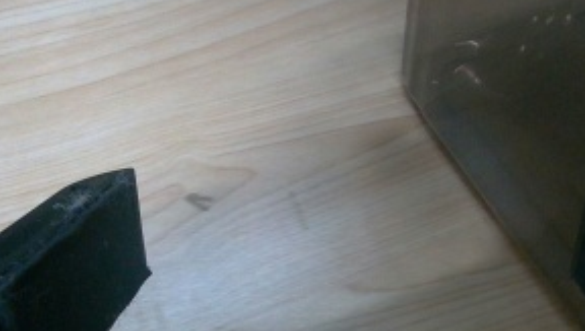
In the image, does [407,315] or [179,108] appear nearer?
[407,315]

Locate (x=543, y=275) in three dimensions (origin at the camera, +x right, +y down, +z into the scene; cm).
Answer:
(8.0, 3.5, 13.5)

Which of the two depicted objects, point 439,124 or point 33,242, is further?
point 439,124

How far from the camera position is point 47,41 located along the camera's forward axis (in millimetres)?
202

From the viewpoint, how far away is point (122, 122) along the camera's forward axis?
177 millimetres

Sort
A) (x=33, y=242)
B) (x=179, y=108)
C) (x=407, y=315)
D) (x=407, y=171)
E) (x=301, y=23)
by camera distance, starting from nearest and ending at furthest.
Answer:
(x=33, y=242) → (x=407, y=315) → (x=407, y=171) → (x=179, y=108) → (x=301, y=23)

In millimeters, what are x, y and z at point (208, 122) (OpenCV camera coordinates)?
(-32, -17, 174)

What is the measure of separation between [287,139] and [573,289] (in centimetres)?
10.6

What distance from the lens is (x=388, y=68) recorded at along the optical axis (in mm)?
183

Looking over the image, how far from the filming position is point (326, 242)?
146mm

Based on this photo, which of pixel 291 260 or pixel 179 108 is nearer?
pixel 291 260

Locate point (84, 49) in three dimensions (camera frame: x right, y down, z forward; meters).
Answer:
(-0.091, -0.051, 0.199)

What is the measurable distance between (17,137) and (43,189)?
0.096ft

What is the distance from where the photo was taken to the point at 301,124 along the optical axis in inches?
6.72

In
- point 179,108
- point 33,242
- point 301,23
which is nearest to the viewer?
point 33,242

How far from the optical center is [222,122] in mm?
173

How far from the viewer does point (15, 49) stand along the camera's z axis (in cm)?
20.1

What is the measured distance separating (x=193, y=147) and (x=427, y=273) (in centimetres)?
9.5

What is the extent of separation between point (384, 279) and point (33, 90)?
0.525 feet

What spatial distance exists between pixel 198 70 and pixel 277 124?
4.5 centimetres

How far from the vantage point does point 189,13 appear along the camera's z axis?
20.7 cm

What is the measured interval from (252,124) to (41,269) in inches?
4.56

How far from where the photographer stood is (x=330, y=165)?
160 millimetres
